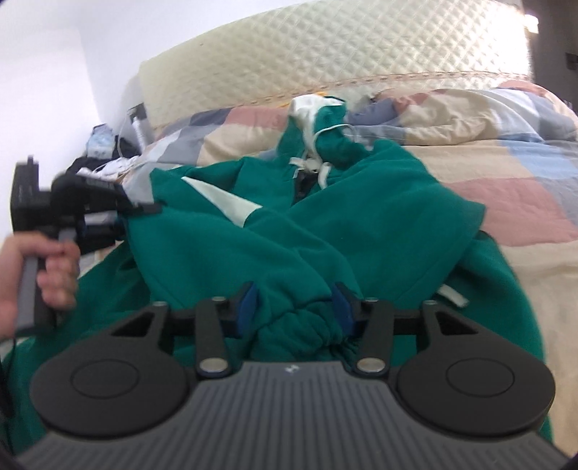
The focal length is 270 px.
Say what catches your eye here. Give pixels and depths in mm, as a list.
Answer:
- padded cream headboard (325, 54): 841 mm
- green hoodie (325, 224): 272 mm

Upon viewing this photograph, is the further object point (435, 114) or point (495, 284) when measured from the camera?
point (435, 114)

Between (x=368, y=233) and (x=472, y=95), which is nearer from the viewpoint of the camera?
(x=368, y=233)

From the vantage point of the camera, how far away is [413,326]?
0.084 m

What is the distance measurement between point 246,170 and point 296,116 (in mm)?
155

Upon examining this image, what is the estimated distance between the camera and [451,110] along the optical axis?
521 mm

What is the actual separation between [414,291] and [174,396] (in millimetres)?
188

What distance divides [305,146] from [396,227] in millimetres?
300

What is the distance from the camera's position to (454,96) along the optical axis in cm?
53.2

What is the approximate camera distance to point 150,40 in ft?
3.166

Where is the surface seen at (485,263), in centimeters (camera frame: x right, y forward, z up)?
(15.1, 17.1, -3.1)

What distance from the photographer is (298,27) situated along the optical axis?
80.4 centimetres

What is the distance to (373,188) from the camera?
28.0 centimetres

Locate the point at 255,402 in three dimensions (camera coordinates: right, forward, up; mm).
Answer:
(-8, 45, -36)

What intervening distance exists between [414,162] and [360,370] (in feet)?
1.074

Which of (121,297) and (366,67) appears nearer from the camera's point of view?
(121,297)

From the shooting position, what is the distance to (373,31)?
76.4 centimetres

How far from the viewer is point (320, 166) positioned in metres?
0.444
